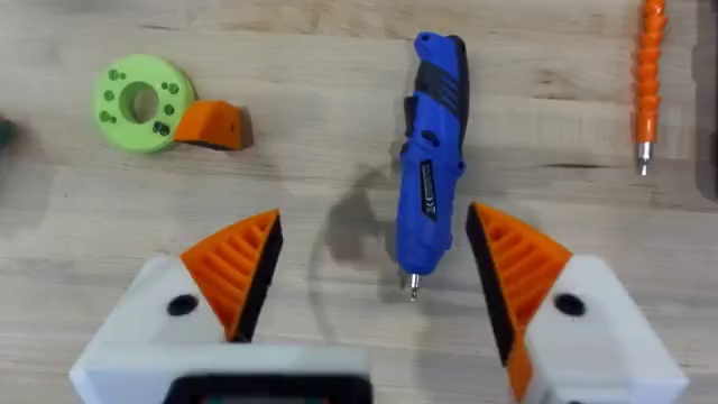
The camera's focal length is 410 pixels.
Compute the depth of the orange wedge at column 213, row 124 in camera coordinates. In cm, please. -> Somewhere near 32.6 cm.
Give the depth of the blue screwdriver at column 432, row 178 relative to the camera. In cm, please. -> 33.6 cm from the camera.
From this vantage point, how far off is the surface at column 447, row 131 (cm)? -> Close to 34.0 cm.
